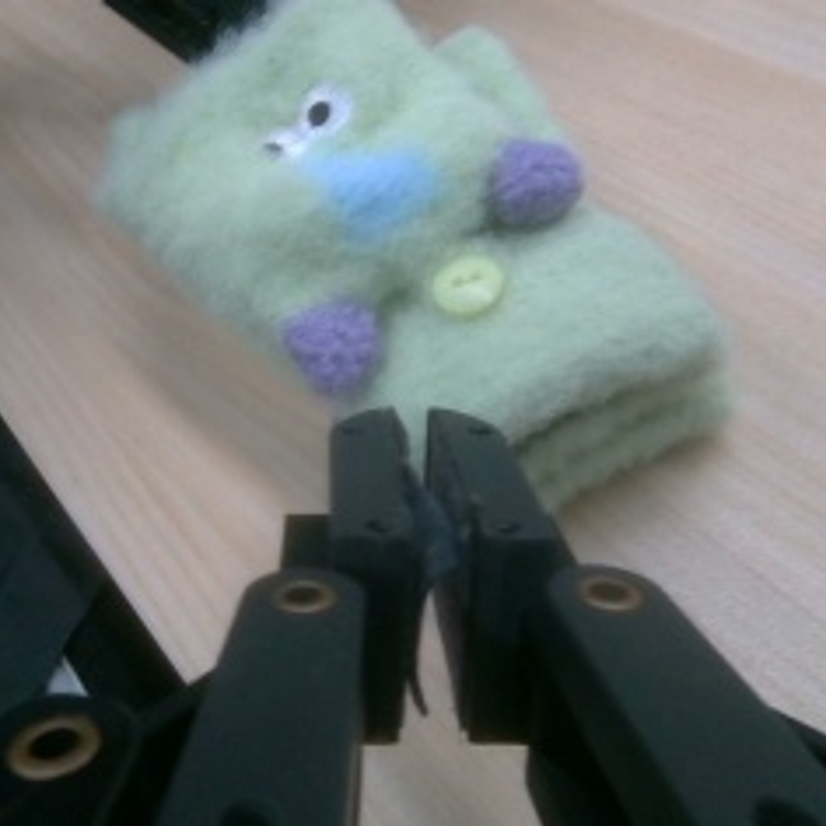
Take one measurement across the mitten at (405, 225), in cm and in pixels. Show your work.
True size ~ 11.2 cm
Opposite edges: (219, 45), (649, 461)
Apparent size = sqrt((649 - 219)**2 + (461 - 45)**2) = 598 px
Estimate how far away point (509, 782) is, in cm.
12.1
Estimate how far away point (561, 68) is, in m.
0.193
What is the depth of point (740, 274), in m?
0.153
